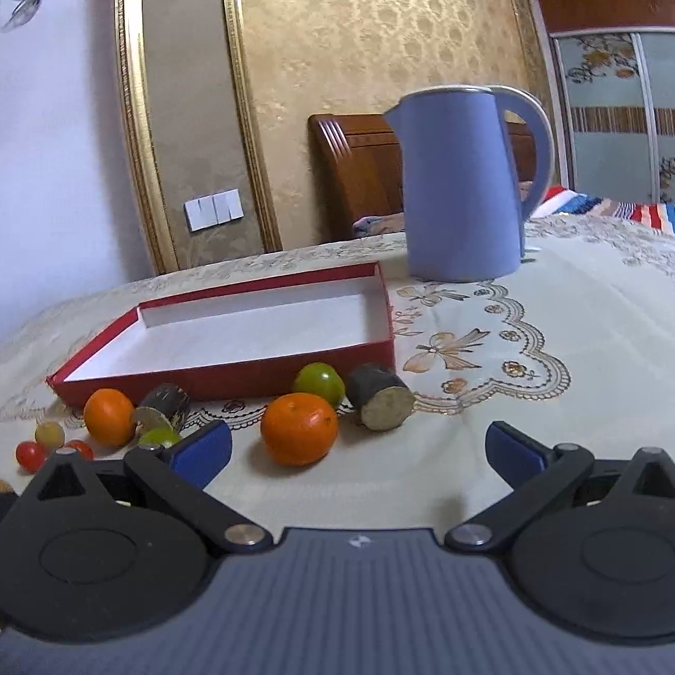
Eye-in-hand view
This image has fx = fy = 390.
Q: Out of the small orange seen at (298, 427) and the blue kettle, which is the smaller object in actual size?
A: the small orange
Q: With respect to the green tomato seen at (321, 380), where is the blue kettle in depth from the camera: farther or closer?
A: farther
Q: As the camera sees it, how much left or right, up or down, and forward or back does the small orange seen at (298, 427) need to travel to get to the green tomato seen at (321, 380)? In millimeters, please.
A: right by 9 mm, up by 20 mm and forward by 41 mm
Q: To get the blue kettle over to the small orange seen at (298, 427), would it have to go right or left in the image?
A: left
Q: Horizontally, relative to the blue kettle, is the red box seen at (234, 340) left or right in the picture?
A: left
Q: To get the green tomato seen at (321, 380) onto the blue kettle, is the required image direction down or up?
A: up
